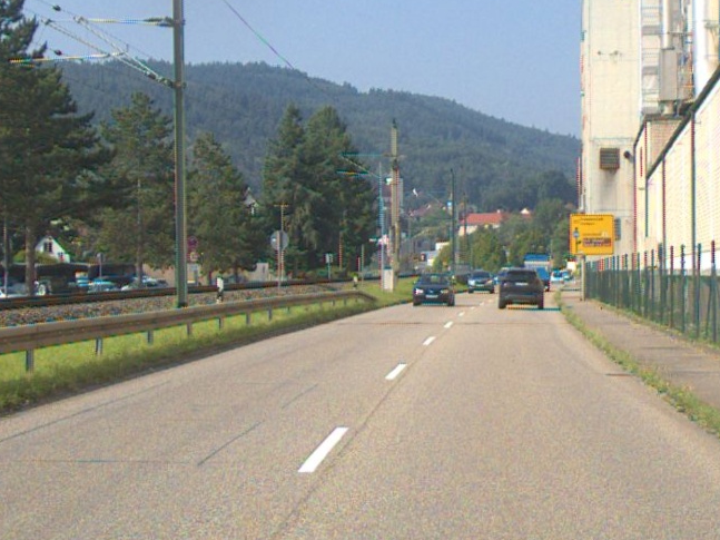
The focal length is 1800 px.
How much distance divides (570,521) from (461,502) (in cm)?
119

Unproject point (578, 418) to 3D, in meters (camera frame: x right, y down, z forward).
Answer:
(2.38, 1.54, 19.50)

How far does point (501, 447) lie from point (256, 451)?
7.57 feet

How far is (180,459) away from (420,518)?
3.96m

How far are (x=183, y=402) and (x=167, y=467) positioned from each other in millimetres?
7026

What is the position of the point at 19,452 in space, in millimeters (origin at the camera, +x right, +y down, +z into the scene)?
(-2911, 1493, 15713)

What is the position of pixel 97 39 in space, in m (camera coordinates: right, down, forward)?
(-7.32, -6.15, 51.07)

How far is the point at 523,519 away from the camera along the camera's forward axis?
11.4 meters

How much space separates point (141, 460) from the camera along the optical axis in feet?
49.1

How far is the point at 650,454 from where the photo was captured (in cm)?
1565

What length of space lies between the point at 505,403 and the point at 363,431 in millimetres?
4319

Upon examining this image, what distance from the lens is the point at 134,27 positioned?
49.6 meters

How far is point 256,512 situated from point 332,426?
259 inches

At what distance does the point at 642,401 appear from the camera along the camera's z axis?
73.2ft

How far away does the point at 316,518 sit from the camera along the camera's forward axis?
37.7ft

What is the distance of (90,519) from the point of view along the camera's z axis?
11522 mm

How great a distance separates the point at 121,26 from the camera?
49592mm

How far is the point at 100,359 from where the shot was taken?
89.8 feet
